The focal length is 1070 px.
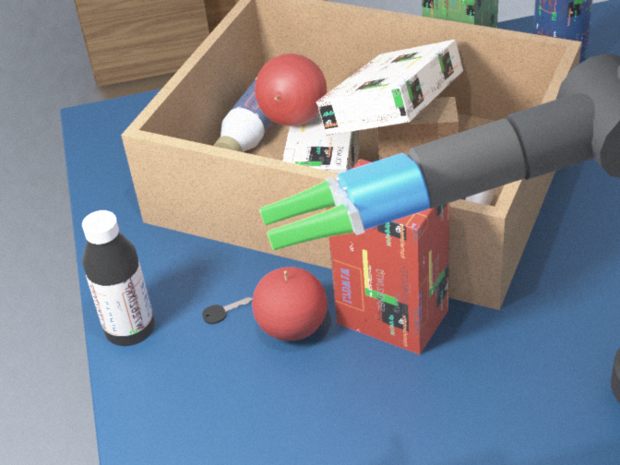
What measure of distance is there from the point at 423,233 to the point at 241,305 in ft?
0.786

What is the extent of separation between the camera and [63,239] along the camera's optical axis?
2242 mm

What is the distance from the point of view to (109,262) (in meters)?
0.969

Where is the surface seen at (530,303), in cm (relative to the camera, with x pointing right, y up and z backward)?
(21.6, -6.9, -103.6)

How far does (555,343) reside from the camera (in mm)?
996

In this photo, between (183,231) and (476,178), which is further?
(183,231)

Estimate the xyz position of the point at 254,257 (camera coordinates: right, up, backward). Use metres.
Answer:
(-0.058, -0.026, -1.115)

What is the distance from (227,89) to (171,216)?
19.7 cm

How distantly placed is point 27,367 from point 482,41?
117.2cm

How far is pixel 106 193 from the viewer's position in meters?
1.212

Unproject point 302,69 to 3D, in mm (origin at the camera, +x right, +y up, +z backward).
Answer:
(-8, 168, -1103)

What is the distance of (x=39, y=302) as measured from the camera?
2111 millimetres

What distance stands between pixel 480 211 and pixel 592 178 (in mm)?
259

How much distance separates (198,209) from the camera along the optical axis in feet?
3.666

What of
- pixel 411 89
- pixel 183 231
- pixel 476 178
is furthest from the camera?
pixel 183 231

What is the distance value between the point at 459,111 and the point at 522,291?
0.294m

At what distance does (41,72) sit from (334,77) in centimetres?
159.0

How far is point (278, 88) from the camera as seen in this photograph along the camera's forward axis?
110.1 centimetres

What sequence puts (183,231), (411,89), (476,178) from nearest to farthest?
1. (476,178)
2. (411,89)
3. (183,231)

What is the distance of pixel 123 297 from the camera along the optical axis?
995 mm

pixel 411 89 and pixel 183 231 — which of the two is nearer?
pixel 411 89

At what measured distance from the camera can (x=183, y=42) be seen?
2613 mm

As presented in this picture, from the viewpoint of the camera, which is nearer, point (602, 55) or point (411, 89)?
point (602, 55)
